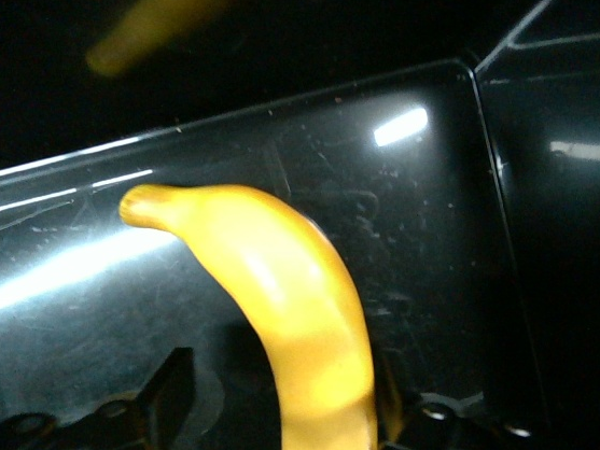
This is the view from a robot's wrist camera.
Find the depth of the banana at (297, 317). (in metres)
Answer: 0.130 m.
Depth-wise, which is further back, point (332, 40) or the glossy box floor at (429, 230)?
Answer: The glossy box floor at (429, 230).
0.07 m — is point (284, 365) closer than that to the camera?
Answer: No.
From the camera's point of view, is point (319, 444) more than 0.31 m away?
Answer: No.
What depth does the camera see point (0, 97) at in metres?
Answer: 0.113 m.
